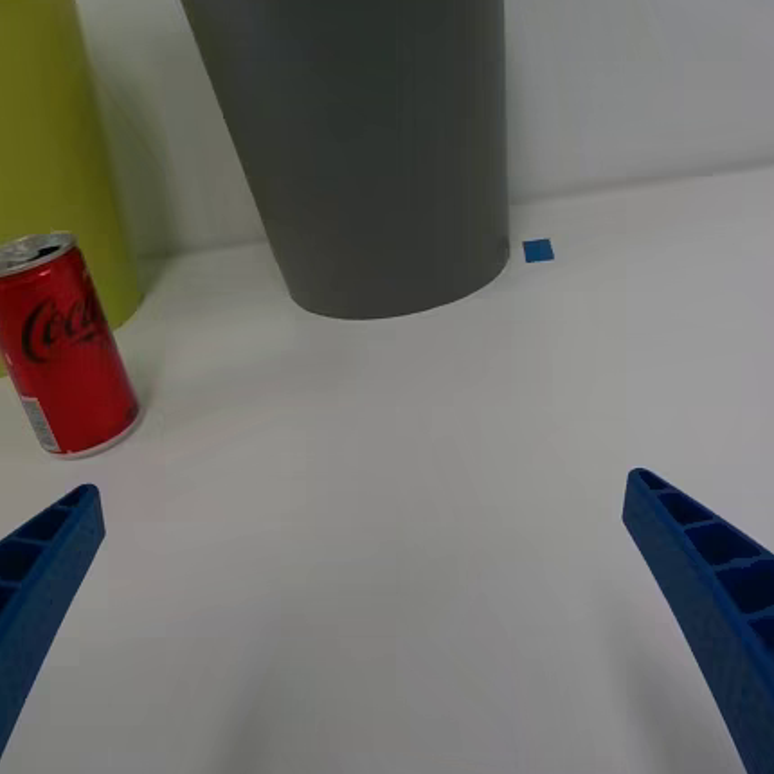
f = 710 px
Q: Taking depth into account, what's the distance between the can located at (53, 346) and the gray bin located at (368, 110)? (in millimetres) A rough figure will do.
A: 196 millimetres
Q: How long is the can in actual size? (in millimetres) A rough figure will do.
A: 111 millimetres
Q: Which one is less deep in the scene, the light green bin located at (18, 166) or the can?
A: the can
